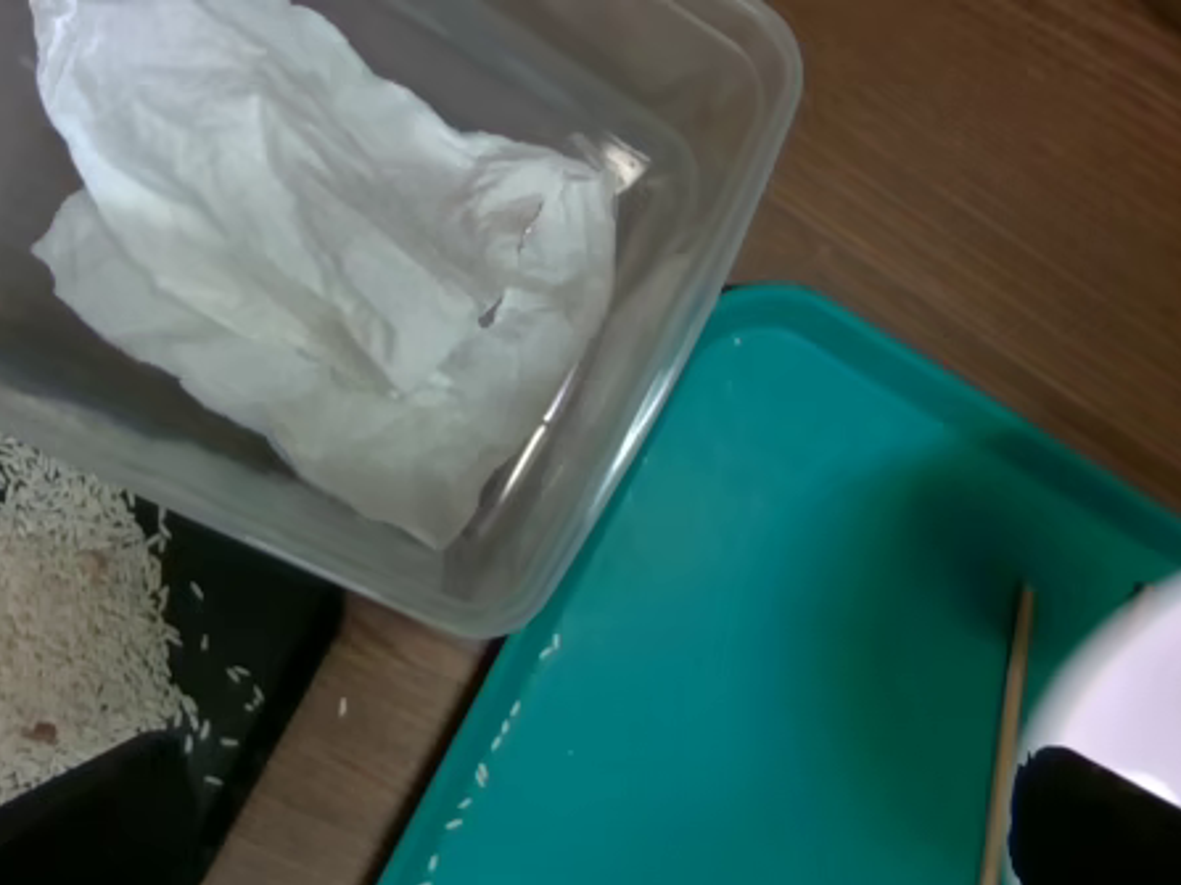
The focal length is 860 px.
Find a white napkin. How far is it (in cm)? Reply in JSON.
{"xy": [336, 254], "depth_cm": 24.9}
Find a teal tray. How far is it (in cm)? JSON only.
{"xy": [730, 727], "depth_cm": 34.4}
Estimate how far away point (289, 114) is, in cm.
25.6
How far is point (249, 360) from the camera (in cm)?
28.3
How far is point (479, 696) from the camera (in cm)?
32.0
